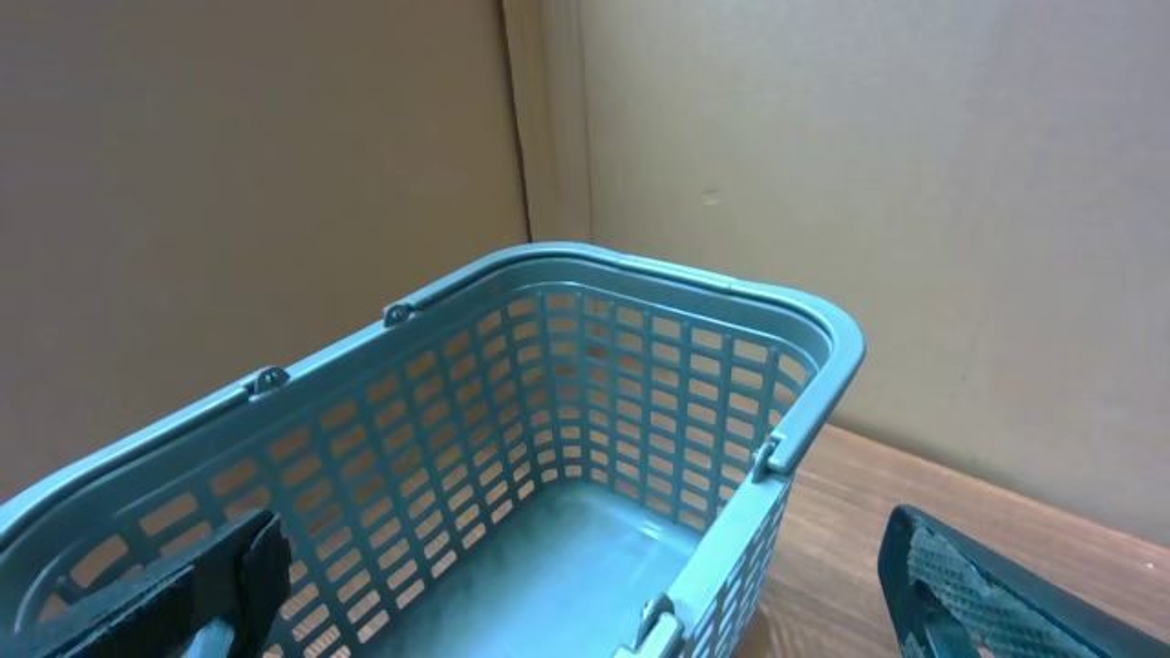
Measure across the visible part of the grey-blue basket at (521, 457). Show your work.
True size ~ 36.1 cm
Edge pixels: (98, 452), (807, 448)
Apparent size = sqrt((807 - 98)**2 + (452 - 448)**2) = 709 px
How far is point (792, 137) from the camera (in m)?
0.602
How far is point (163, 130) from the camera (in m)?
0.445
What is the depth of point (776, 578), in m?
0.535
